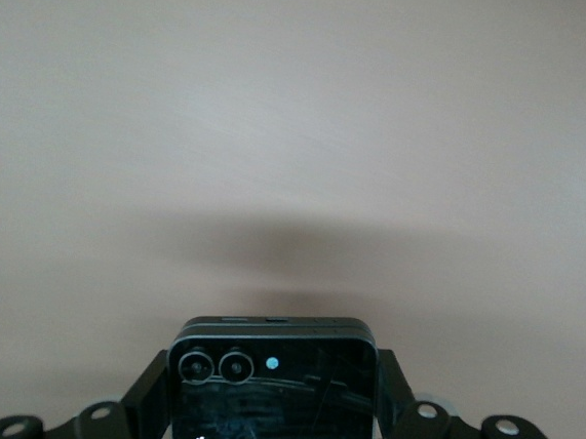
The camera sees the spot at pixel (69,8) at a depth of 0.232 m.
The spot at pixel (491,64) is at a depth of 0.238 m.
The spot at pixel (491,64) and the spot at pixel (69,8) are 0.254 m apart.
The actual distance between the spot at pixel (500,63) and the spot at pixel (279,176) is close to 0.152 m.
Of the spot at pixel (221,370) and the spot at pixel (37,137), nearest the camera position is the spot at pixel (221,370).
